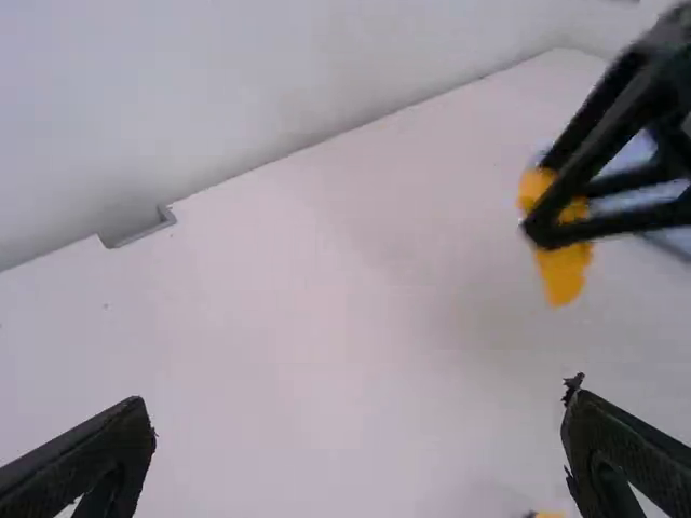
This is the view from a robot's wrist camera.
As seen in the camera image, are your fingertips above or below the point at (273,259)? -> below
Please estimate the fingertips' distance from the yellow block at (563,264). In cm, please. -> 14.7
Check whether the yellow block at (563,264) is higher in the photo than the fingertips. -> yes
